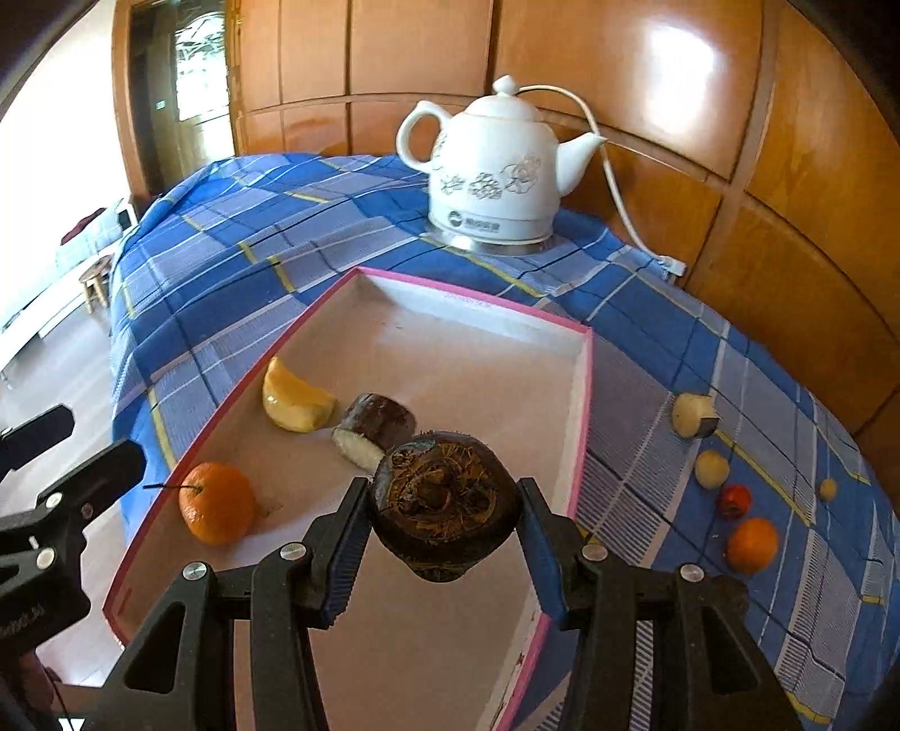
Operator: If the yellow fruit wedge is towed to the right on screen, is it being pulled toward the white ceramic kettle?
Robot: yes
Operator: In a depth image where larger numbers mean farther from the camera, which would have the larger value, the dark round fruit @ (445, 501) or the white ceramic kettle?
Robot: the white ceramic kettle
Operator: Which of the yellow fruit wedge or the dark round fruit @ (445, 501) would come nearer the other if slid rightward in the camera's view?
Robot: the yellow fruit wedge
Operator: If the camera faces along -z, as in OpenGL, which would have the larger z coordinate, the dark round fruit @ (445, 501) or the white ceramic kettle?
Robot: the dark round fruit
